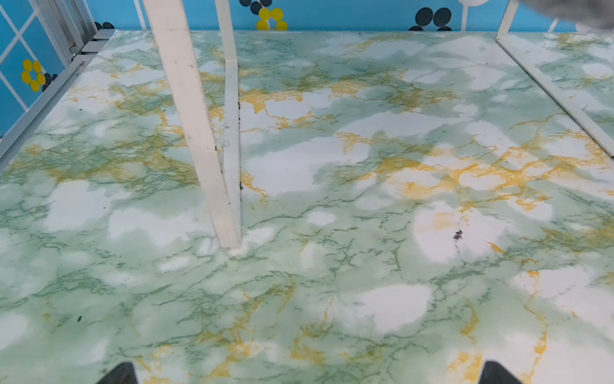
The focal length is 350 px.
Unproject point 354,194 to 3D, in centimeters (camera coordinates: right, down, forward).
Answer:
(3.3, 0.1, 23.8)

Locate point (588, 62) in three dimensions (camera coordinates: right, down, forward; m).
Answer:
(0.277, -0.119, 0.338)

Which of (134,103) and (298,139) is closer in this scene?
(298,139)

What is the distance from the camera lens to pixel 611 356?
172mm

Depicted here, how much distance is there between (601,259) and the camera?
0.671 feet

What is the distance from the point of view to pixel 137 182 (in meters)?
0.246

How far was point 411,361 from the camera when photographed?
172 millimetres

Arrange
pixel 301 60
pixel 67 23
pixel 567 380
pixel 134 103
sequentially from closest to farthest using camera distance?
pixel 567 380 → pixel 134 103 → pixel 301 60 → pixel 67 23

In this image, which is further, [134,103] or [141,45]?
[141,45]

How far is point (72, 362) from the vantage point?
0.566 feet

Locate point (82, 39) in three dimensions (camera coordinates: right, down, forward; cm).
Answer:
(-27.0, -17.2, 40.9)

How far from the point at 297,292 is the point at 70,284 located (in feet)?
0.427

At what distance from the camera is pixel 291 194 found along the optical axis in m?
0.238

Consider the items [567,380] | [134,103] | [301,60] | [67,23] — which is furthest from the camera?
[67,23]

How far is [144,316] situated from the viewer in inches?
7.36

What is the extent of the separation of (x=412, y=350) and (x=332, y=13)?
0.362 m

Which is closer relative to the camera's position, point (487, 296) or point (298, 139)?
point (487, 296)

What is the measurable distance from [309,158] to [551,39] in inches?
12.11

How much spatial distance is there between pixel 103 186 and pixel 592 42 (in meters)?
0.484

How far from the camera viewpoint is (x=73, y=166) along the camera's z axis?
0.839 feet

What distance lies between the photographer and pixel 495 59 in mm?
342

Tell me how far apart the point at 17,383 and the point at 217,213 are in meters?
0.119

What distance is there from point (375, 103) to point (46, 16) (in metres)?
0.386
